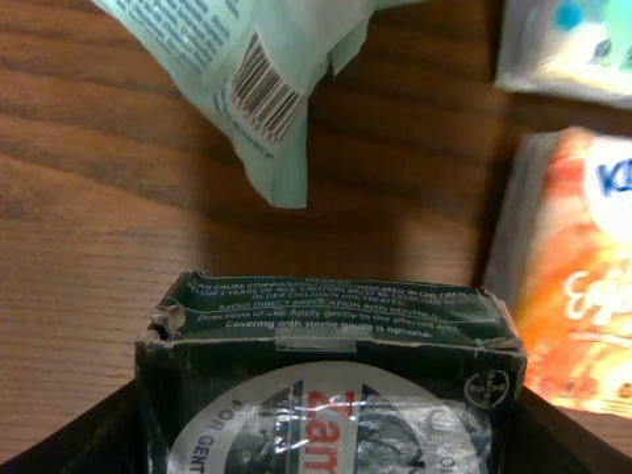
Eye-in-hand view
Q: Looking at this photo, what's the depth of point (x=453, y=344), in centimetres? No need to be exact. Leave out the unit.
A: 7
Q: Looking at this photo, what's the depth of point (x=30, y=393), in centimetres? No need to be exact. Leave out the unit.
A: 15
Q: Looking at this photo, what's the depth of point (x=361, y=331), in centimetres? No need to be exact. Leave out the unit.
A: 7
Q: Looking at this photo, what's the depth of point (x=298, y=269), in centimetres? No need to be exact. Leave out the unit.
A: 14
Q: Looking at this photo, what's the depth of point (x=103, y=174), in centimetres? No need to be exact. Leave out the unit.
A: 13
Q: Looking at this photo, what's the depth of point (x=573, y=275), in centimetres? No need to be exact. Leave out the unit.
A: 11
